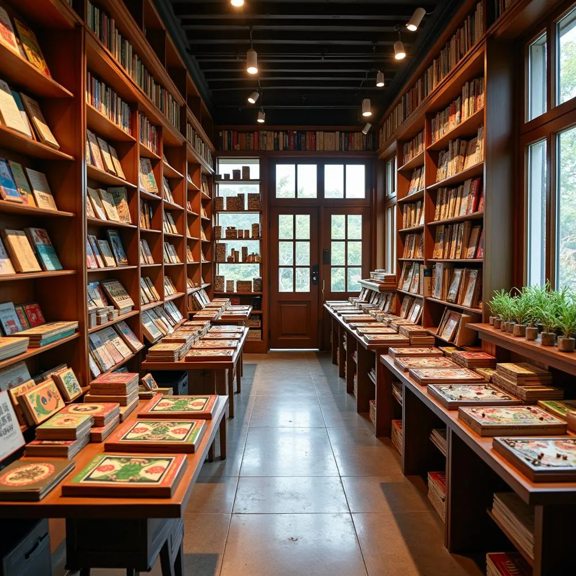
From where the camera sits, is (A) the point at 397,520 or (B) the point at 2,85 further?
(A) the point at 397,520

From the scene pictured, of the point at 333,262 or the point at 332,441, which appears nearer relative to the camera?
the point at 332,441

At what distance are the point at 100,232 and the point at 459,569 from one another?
10.4 feet

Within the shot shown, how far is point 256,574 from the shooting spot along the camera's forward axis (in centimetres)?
228

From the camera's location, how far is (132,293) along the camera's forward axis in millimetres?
3736

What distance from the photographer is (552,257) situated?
2.91m

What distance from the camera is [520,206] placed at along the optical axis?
3.27 m

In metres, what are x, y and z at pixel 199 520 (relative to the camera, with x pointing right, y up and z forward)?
(-0.52, -1.37, 2.77)

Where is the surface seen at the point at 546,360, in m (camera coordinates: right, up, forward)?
(1.27, -0.36, 2.30)

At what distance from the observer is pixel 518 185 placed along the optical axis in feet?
10.8

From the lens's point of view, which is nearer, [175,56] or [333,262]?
[175,56]

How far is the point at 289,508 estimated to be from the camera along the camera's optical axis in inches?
114

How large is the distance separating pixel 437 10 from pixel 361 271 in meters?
4.17

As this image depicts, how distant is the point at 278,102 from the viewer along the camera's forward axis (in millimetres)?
7636

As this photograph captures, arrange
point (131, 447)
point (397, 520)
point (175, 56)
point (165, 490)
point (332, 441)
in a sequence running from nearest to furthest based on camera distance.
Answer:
point (165, 490), point (131, 447), point (397, 520), point (332, 441), point (175, 56)

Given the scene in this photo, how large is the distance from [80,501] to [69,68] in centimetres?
225

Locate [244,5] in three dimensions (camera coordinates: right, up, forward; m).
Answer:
(-0.41, 2.66, 4.42)

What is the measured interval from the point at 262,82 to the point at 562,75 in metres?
4.73

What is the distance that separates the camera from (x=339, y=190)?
25.9 feet

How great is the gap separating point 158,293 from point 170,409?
2338mm

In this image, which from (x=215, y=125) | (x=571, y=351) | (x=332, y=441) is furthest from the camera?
(x=215, y=125)

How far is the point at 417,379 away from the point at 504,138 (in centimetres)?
182

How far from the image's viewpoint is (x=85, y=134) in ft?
8.80
